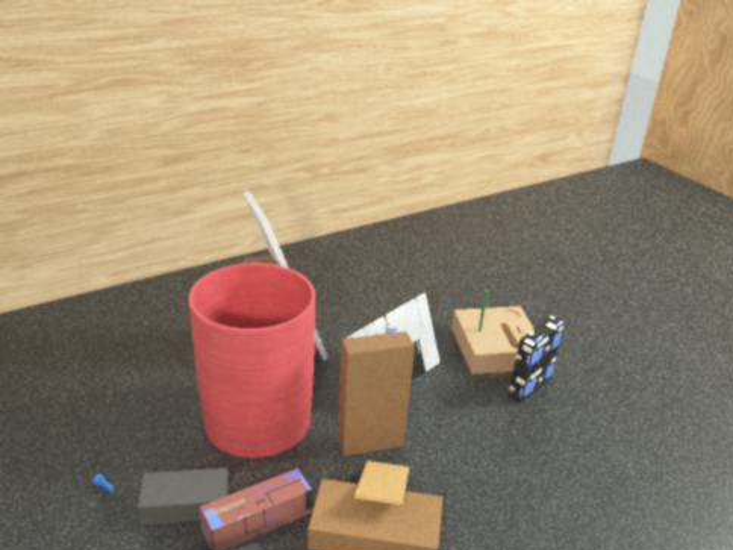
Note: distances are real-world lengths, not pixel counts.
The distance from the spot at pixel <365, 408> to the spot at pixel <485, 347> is 24.4 cm.
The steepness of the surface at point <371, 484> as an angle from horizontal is 28 deg.
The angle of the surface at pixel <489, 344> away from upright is 90 deg.
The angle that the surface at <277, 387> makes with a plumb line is 1 deg.
